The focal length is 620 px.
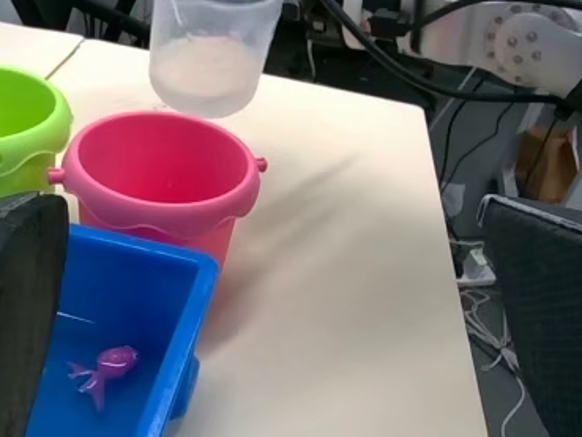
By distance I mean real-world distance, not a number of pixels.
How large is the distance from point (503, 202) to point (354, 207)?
0.372 metres

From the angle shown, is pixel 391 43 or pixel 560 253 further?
pixel 391 43

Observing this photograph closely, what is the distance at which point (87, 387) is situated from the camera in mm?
286

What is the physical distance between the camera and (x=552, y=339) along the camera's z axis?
81mm

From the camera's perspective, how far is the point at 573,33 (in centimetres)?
34.3

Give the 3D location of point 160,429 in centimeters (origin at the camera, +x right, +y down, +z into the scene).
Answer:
(-4.2, 6.9, 19.6)

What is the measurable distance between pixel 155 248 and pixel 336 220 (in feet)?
0.626

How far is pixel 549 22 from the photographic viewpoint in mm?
345

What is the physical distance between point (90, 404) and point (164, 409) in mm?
95

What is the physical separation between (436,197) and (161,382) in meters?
0.325

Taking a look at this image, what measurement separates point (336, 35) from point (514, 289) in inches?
14.69

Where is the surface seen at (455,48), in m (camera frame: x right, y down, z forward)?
(0.095, -0.099, 0.377)

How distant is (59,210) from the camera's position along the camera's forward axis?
8.8 centimetres

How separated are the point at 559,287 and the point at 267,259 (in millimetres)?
341

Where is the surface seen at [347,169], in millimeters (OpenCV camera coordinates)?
(44, -39, 509)

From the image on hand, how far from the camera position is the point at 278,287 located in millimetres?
397

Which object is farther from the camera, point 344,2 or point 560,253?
point 344,2

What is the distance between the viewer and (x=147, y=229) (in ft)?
0.990

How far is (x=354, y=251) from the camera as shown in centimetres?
43.3

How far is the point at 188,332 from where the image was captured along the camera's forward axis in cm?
24.9
